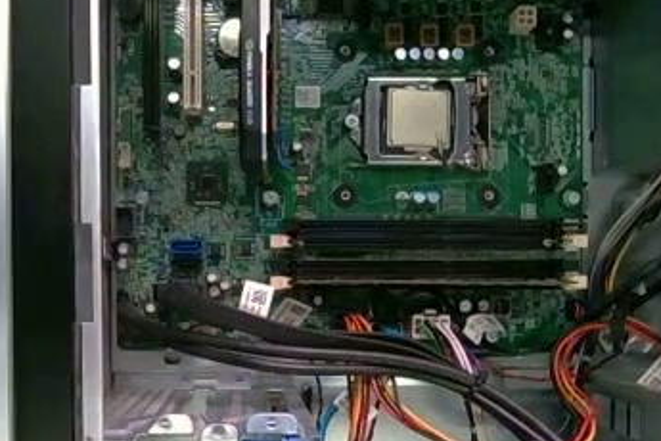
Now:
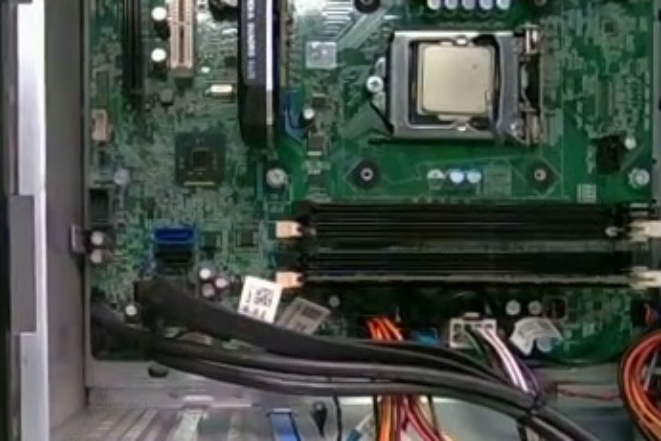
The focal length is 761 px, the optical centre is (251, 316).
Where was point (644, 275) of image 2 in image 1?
[573, 278]
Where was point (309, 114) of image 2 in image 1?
[297, 146]
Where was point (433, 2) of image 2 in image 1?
[400, 53]
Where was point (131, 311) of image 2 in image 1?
[150, 309]
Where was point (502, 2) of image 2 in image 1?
[457, 54]
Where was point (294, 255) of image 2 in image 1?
[285, 263]
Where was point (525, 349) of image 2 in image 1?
[476, 340]
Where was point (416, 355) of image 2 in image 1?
[384, 344]
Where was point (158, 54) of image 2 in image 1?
[172, 97]
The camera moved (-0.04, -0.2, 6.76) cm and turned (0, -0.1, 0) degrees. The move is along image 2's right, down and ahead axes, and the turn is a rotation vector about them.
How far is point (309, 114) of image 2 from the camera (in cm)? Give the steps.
Same point in image 1: (297, 146)
Lens distortion: small
With the camera's turn undone = (297, 146) rotated by (0, 0.1, 0) degrees = (298, 146)
Disparity in y = 146 - 114 = 32 px
Pixels from centre = 146 - 316 = -170 px
Depth = (focal length * move down - pixels from centre * move ahead) / disparity = (761 * (-0.2) - (-170) * 6.76) / 32 = (-152.2 - (-1149.2)) / 32 = 997 / 32 = 31.2 cm
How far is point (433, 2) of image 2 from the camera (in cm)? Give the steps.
Same point in image 1: (400, 53)
Lens distortion: small
With the camera's turn undone = (400, 53) rotated by (0, 0.1, 0) degrees = (401, 53)
Disparity in y = 53 - 2 = 51 px
Pixels from centre = 53 - 316 = -263 px
Depth = (focal length * move down - pixels from centre * move ahead) / disparity = (761 * (-0.2) - (-263) * 6.76) / 51 = (-152.2 - (-1777.88)) / 51 = 1625.68 / 51 = 31.9 cm
